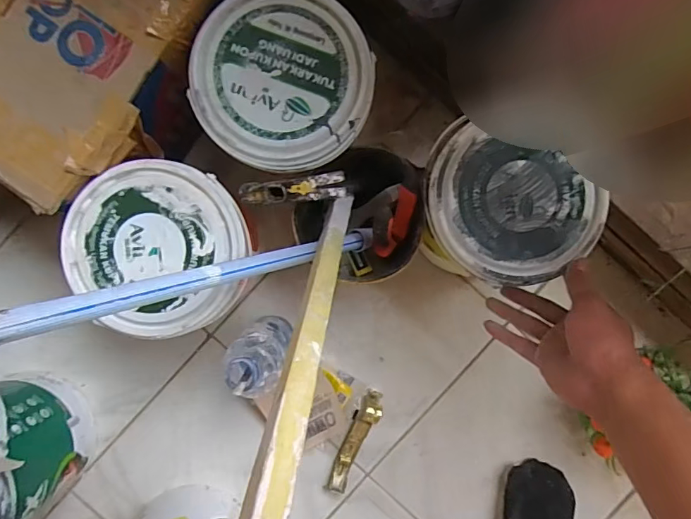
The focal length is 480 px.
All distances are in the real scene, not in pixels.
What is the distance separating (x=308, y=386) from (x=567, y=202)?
34.0 centimetres

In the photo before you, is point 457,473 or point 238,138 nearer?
point 238,138

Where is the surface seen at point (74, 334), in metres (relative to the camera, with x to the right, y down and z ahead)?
(-0.380, 0.105, 0.671)

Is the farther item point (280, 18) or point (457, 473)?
point (457, 473)

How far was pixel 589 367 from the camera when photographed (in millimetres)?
402

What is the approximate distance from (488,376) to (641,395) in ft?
1.10

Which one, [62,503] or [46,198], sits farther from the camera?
[62,503]

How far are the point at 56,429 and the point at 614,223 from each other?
75.0 cm

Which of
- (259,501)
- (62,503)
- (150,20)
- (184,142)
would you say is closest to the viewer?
(259,501)

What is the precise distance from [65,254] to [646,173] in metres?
0.64

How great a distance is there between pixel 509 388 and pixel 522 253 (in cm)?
28.3

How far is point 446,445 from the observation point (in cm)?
69.7

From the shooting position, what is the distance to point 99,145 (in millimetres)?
460

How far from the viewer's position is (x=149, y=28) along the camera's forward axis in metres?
0.45

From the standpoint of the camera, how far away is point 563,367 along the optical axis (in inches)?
17.45

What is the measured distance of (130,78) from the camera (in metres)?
0.45

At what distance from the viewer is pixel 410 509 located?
69.1 cm

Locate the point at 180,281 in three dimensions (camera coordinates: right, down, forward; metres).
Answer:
(-0.129, 0.017, 0.375)

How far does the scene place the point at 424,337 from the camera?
693 mm

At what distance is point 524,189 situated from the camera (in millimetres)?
488

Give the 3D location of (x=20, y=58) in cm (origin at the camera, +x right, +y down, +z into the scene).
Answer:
(-30.2, -18.7, 44.6)

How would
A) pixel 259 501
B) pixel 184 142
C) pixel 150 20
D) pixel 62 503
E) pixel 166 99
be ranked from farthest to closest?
pixel 62 503 > pixel 184 142 > pixel 166 99 > pixel 150 20 > pixel 259 501

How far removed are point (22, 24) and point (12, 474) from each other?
17.69 inches
